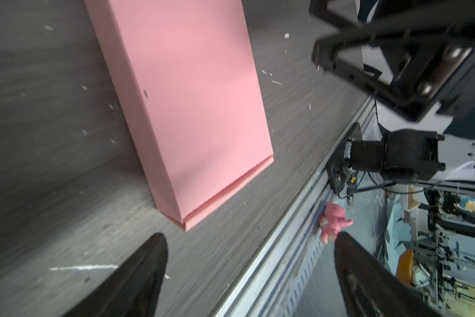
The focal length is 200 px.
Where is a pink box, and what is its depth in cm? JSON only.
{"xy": [165, 11], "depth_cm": 12.2}
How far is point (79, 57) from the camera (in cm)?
12.3
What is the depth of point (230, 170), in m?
0.153
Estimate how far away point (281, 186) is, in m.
0.275
